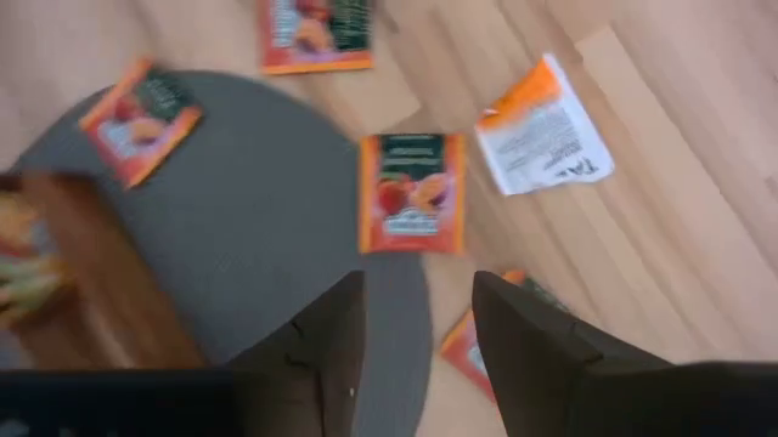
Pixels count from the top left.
**Question:** Copying the photo's arrangement of the orange tea sachet near (411, 171) and the white Tazo sachet near (541, 143) onto a shelf, which side would the white Tazo sachet near (541, 143) occupy, left or right?
a: right b: left
**Answer:** a

**Question:** In the image, which direction should the white Tazo sachet near (541, 143) be nudged to increase its distance from the orange tea sachet near (411, 171), left or right?
a: left b: right
**Answer:** b

